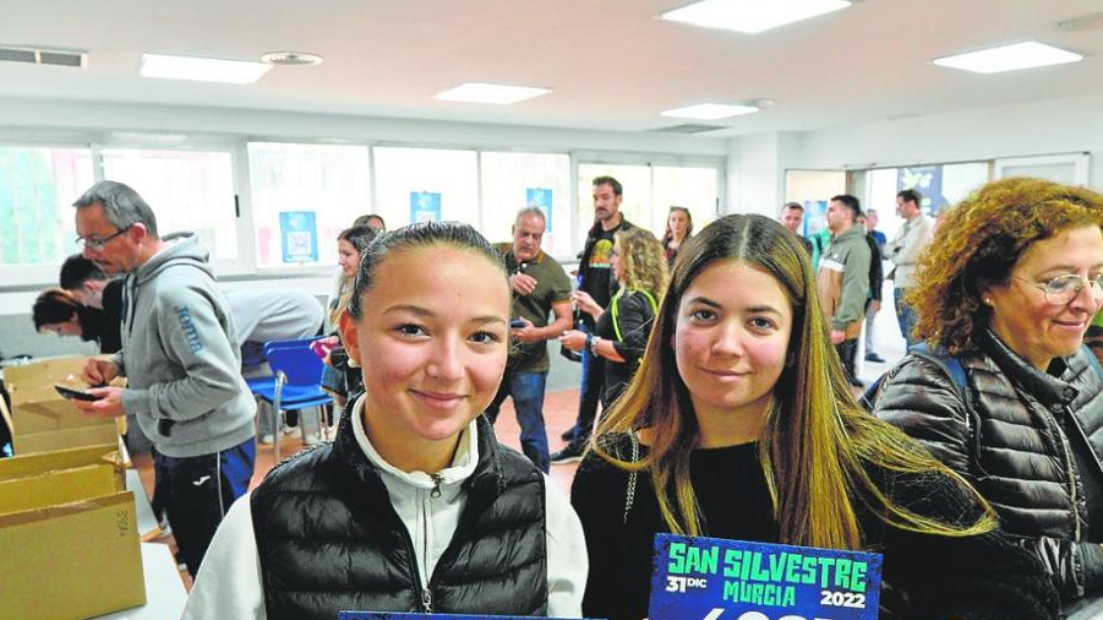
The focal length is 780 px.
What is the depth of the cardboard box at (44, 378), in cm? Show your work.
Endpoints: (1, 377), (84, 368)
True span ≈ 34.3 cm
Span in the image = √((84 − 1)² + (377 − 368)²) = 83 px
Distance from the camera = focal length × true span / span in the image = 780 × 34.3 / 83 = 322.3 cm
